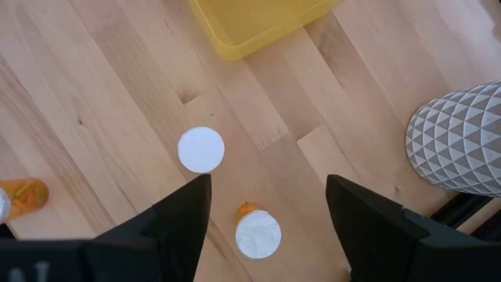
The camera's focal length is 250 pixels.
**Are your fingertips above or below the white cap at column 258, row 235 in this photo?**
above

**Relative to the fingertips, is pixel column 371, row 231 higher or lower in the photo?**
lower

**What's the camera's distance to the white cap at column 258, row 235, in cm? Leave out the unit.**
24.5

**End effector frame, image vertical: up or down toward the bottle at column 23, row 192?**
down

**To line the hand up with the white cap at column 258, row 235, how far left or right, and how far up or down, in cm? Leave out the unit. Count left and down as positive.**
(+0.2, +11.5)

